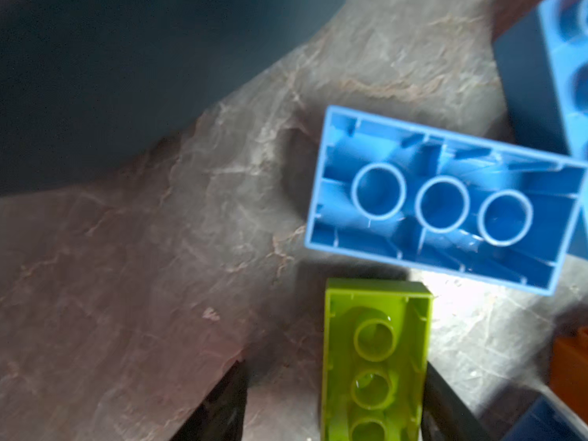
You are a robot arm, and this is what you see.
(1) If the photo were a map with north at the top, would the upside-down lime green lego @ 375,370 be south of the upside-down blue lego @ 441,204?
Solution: yes
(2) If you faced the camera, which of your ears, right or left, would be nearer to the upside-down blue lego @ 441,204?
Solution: left
